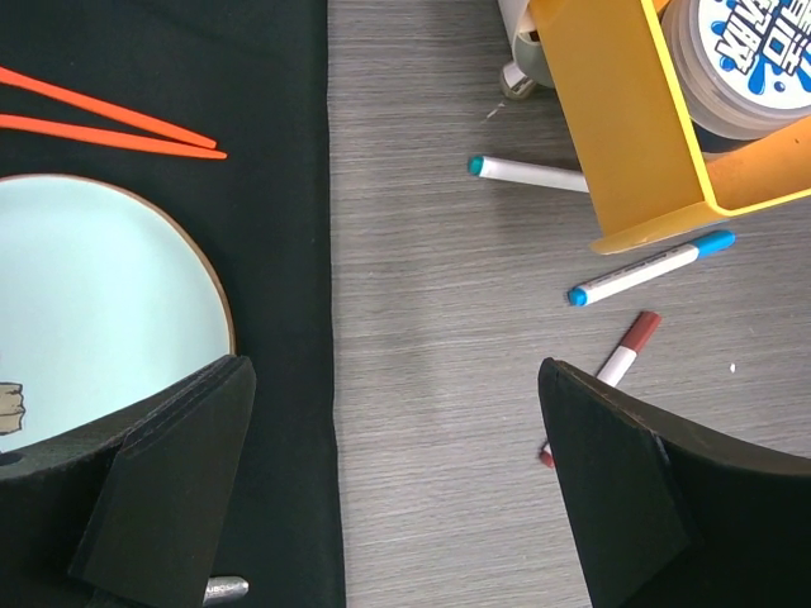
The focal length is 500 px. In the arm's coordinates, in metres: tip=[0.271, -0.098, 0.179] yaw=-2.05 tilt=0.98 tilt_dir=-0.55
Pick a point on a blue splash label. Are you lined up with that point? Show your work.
Blue splash label: at (755, 41)
Where the gripper would land if lowered vertically: (368, 360)
Offset right in the picture ≈ 0.120 m
Offset up in the picture ≈ 0.109 m
Picture right, in the arm's axes = (cos(yaw), sin(yaw)) = (cos(-2.05), sin(-2.05)) = (-0.461, -0.887)
Picture up, in the arm's axes = (-sin(yaw), cos(yaw)) = (0.887, -0.461)
Move = offset right × picture right + offset up × picture up = 0.120 × (-0.461, -0.887) + 0.109 × (0.887, -0.461) = (0.041, -0.157) m
Target = tip + move = (0.271, -0.098) + (0.041, -0.157) = (0.312, -0.255) m
Distance to move = √(0.041² + (-0.157)²) = 0.162 m
Lined up (within 0.02 m)? 0.162 ≥ 0.02, so no
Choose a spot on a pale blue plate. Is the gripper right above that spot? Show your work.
Pale blue plate: at (114, 307)
Where the gripper would land if lowered vertically: (368, 360)
Offset right in the picture ≈ -0.148 m
Offset up in the picture ≈ 0.030 m
Picture right, in the arm's axes = (cos(yaw), sin(yaw)) = (cos(-2.05), sin(-2.05)) = (-0.461, -0.887)
Picture up, in the arm's axes = (-sin(yaw), cos(yaw)) = (0.887, -0.461)
Move = offset right × picture right + offset up × picture up = -0.148 × (-0.461, -0.887) + 0.030 × (0.887, -0.461) = (0.095, 0.117) m
Target = tip + move = (0.271, -0.098) + (0.095, 0.117) = (0.366, 0.019) m
Distance to move = √(0.095² + 0.117²) = 0.151 m
Lined up (within 0.02 m)? 0.151 ≥ 0.02, so no
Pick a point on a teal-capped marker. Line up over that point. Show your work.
Teal-capped marker: at (716, 241)
Where the gripper would land if lowered vertically: (368, 360)
Offset right in the picture ≈ 0.233 m
Offset up in the picture ≈ 0.081 m
Picture right, in the arm's axes = (cos(yaw), sin(yaw)) = (cos(-2.05), sin(-2.05)) = (-0.461, -0.887)
Picture up, in the arm's axes = (-sin(yaw), cos(yaw)) = (0.887, -0.461)
Move = offset right × picture right + offset up × picture up = 0.233 × (-0.461, -0.887) + 0.081 × (0.887, -0.461) = (-0.036, -0.244) m
Target = tip + move = (0.271, -0.098) + (-0.036, -0.244) = (0.235, -0.342) m
Distance to move = √((-0.036)² + (-0.244)²) = 0.247 m
Lined up already (within 0.02 m)? 0.247 ≥ 0.02, so no
